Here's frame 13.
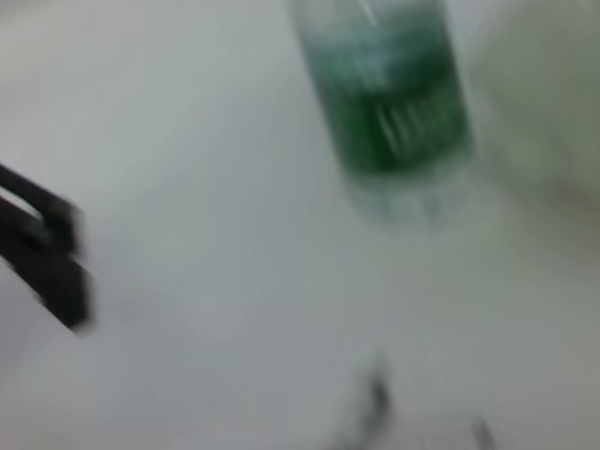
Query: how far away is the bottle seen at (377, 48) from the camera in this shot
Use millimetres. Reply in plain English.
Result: From where the picture was taken, the bottle seen at (377, 48) is about 395 millimetres away.
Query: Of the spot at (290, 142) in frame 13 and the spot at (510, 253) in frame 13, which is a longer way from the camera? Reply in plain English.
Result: Seen from the camera, of the spot at (290, 142) in frame 13 and the spot at (510, 253) in frame 13 the further one is the spot at (290, 142) in frame 13.
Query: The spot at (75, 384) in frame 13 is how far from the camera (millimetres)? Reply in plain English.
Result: From the lens, the spot at (75, 384) in frame 13 is about 439 millimetres away.
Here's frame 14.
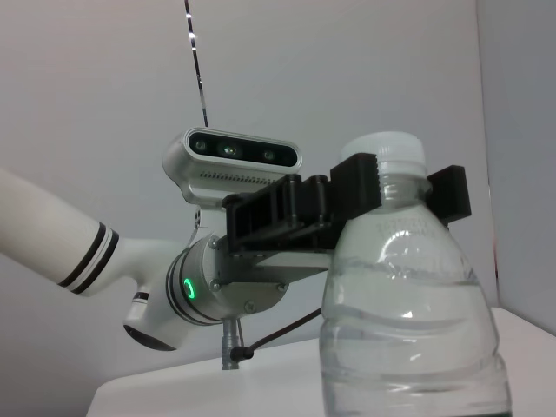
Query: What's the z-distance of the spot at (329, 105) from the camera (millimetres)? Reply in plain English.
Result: Relative to the camera, the spot at (329, 105) sits at a depth of 737 millimetres.
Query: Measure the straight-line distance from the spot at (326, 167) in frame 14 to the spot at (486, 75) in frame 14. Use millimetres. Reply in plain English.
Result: Between the spot at (326, 167) in frame 14 and the spot at (486, 75) in frame 14, the distance is 259 millimetres.
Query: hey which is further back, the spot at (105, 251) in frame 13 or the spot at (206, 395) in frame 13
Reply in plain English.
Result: From the camera's viewpoint, the farther of the spot at (105, 251) in frame 13 and the spot at (206, 395) in frame 13 is the spot at (105, 251) in frame 13.
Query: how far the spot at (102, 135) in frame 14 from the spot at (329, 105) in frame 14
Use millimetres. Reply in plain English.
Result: As the crow flies, the spot at (102, 135) in frame 14 to the spot at (329, 105) in frame 14 is 309 millimetres.
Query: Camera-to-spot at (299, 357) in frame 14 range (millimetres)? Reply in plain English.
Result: The spot at (299, 357) in frame 14 is at a depth of 725 millimetres.
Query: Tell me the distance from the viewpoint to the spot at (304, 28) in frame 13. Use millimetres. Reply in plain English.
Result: The photo places the spot at (304, 28) in frame 13 at a depth of 410 millimetres.
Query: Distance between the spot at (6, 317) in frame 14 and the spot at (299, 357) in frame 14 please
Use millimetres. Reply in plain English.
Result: Measured point to point, the spot at (6, 317) in frame 14 and the spot at (299, 357) in frame 14 are 391 millimetres apart.
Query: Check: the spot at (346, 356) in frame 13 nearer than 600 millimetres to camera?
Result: yes
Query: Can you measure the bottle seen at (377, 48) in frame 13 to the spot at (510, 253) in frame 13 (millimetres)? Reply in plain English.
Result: The real-world distance between the bottle seen at (377, 48) in frame 13 and the spot at (510, 253) in frame 13 is approximately 101 millimetres.
